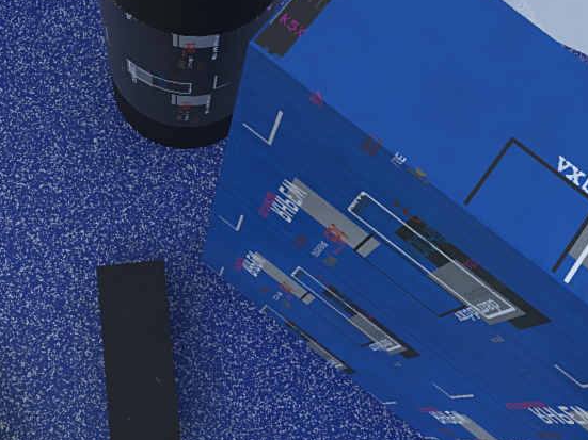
I'm checking: the point at column 282, row 216 further than 70 cm from the camera?
A: Yes B: No
Answer: B
I'm checking: the block located at column 138, row 356 further than 20 cm from the camera?
A: No B: Yes
Answer: B
I'm checking: the point at column 310, row 312 further than 20 cm from the camera?
A: No B: Yes
Answer: B
I'm checking: the point at column 195, row 26 further than 15 cm from the camera?
A: No B: Yes
Answer: B
I'm checking: the point at column 330, row 290 further than 70 cm from the camera?
A: Yes B: No
Answer: B
I'm checking: the point at column 397, row 390 further than 20 cm from the camera?
A: Yes B: No
Answer: A
